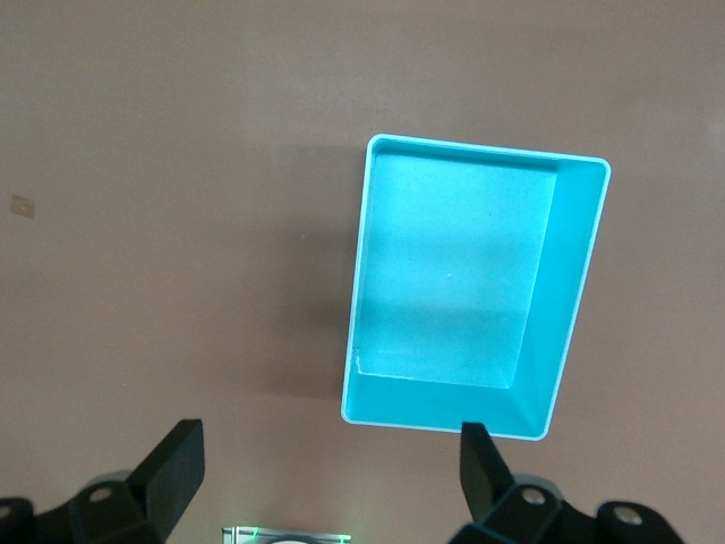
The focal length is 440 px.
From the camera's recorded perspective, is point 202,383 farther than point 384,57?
Yes

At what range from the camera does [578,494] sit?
0.648 m

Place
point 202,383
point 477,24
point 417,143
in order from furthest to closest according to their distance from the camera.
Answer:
1. point 202,383
2. point 477,24
3. point 417,143

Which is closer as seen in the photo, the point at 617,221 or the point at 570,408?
the point at 617,221

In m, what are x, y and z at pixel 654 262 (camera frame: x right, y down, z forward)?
(0.368, -0.015, 0.554)

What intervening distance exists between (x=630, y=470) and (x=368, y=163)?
59.0 cm

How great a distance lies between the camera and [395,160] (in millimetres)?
524

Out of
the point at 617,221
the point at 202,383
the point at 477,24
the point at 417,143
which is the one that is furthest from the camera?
the point at 202,383

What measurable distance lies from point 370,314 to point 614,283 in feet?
1.040

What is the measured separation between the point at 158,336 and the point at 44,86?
32.7 centimetres

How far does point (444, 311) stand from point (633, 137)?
306 millimetres

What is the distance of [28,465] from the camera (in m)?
0.644

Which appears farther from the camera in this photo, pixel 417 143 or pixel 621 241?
pixel 621 241

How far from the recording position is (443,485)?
0.646 meters

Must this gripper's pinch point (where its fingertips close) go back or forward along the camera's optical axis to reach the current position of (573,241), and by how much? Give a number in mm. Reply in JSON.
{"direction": "forward", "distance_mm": 311}

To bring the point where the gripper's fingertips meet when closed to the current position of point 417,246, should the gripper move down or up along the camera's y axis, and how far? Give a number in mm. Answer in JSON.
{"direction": "up", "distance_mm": 94}

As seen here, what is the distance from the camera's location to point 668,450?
0.626 meters

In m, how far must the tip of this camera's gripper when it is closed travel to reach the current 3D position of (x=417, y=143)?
0.327

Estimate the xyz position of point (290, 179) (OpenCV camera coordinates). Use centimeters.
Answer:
(-9.1, -11.4, 53.2)

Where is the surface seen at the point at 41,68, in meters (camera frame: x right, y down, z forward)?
(-0.374, -0.237, 0.502)

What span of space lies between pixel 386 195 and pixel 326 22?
0.204 m

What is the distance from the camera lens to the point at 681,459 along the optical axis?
63.0cm

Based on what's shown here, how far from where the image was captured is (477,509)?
0.126 metres

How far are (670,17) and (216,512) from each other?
879 mm

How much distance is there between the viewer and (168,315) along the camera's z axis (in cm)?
58.0

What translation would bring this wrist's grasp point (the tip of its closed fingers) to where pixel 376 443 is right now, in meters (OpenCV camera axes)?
(0.027, 0.184, 0.464)

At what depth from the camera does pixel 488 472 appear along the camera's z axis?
0.116m
